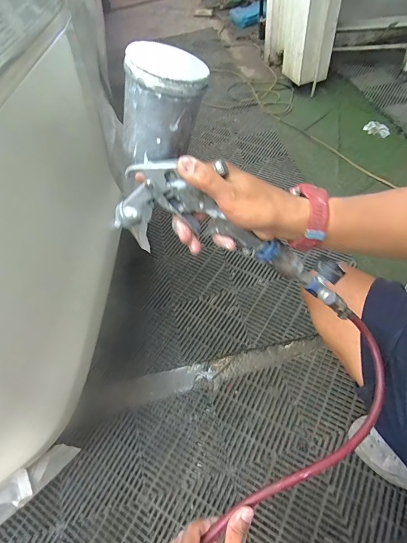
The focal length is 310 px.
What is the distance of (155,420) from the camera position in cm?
80.1

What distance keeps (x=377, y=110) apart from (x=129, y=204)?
1.512 meters

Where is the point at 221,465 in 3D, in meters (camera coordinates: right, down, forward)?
(0.042, 0.458, 0.728)

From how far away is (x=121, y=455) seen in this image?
2.521 feet

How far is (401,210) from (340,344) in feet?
1.009

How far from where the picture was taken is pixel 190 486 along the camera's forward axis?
0.714 m

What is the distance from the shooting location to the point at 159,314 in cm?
95.3

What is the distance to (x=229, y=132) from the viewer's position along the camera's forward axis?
1373mm

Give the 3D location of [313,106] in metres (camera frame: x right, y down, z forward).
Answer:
(0.531, -0.797, 1.492)

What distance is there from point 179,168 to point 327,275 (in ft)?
0.813

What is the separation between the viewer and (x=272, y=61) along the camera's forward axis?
179.6cm

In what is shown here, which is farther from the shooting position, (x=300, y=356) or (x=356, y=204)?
(x=300, y=356)

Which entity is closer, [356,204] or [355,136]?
[356,204]

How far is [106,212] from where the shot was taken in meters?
0.721

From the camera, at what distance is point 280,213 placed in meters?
0.325

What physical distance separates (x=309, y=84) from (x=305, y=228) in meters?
1.607

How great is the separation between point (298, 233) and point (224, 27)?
2.467 m

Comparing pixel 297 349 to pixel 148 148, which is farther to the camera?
pixel 297 349

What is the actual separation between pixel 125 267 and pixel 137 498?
23.98 inches

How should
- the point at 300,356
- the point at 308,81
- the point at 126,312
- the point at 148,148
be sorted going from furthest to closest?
the point at 308,81, the point at 126,312, the point at 300,356, the point at 148,148

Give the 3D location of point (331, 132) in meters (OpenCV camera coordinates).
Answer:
(0.567, -0.618, 1.373)

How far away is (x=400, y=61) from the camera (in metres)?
1.524

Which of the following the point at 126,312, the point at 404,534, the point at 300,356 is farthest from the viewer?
the point at 126,312
